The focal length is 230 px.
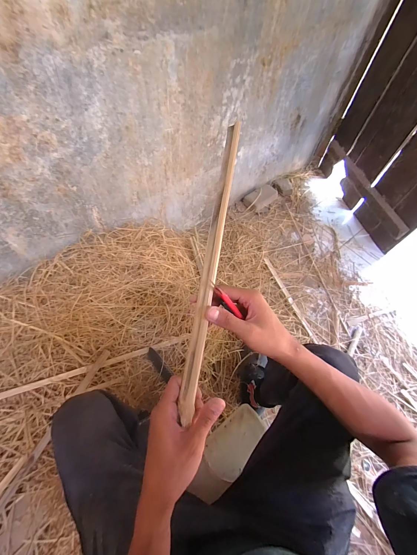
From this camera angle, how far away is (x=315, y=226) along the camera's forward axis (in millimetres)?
1354

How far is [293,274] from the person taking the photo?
1.173 meters

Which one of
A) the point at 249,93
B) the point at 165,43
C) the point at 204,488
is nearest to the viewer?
the point at 204,488

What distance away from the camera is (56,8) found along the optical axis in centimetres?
46.7

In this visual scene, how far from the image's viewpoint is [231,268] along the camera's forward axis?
44.59 inches

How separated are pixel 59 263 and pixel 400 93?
1644 millimetres

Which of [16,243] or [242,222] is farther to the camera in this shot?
[242,222]

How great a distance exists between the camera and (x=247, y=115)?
98.7 centimetres

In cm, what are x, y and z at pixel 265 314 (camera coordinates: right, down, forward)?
(7.7, 5.1, 31.7)

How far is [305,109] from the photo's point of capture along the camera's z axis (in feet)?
3.924

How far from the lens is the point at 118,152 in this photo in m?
0.745

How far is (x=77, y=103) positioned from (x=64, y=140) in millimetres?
98

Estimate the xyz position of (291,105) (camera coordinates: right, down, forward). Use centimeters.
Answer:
(39.6, -82.1, 111.0)

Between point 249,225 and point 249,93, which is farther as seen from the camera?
point 249,225

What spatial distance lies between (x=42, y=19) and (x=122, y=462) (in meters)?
0.859

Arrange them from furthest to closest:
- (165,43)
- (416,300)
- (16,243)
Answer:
(416,300) → (16,243) → (165,43)

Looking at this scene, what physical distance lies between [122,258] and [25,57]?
550mm

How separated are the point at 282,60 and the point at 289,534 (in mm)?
1385

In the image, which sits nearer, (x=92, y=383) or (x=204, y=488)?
(x=204, y=488)

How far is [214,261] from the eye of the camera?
0.323 m

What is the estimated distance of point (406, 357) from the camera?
38.51 inches

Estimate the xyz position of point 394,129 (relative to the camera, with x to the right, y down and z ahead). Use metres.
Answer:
(0.901, -0.718, 1.128)

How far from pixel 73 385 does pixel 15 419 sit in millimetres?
180
